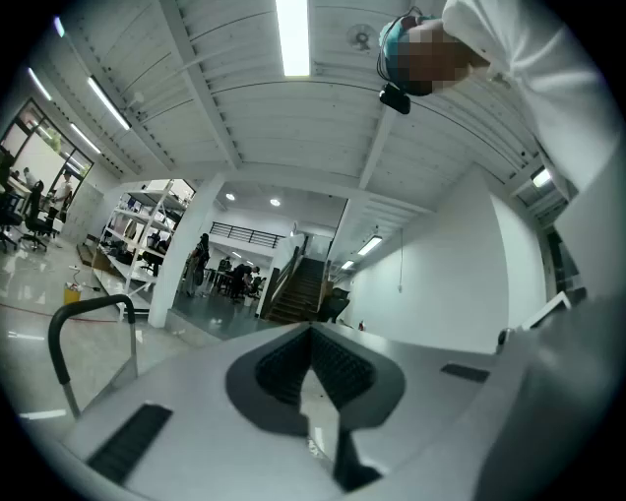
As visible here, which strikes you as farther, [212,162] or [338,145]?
[212,162]

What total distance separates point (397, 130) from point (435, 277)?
1917 millimetres

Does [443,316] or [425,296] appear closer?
[443,316]

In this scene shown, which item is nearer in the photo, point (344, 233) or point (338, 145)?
point (338, 145)

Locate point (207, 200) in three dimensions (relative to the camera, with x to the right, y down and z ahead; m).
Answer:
(-1.699, -0.809, 2.032)

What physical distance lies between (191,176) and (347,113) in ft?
9.556

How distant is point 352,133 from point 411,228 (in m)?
2.074

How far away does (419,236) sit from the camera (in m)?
2.271

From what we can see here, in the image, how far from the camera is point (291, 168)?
2.054 meters

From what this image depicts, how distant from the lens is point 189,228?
6.044ft

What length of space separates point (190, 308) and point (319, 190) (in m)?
2.981

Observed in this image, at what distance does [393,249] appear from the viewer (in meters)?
3.201

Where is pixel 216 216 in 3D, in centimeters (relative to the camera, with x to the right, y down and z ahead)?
(-487.4, -173.8, 662.2)

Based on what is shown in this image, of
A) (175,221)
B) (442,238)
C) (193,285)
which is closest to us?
(442,238)

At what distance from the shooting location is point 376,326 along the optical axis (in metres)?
3.030

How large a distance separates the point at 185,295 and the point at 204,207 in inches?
86.03

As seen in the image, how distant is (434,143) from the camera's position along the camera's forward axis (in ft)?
3.823

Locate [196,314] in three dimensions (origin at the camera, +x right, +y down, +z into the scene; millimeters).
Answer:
(-1906, 1047, 1955)

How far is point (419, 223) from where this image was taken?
2327mm

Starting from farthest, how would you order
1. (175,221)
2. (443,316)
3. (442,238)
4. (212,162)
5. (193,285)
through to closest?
1. (175,221)
2. (193,285)
3. (212,162)
4. (442,238)
5. (443,316)

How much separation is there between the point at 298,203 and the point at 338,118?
538.7 cm

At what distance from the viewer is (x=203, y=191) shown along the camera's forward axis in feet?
6.443

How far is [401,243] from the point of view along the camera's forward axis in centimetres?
288.6
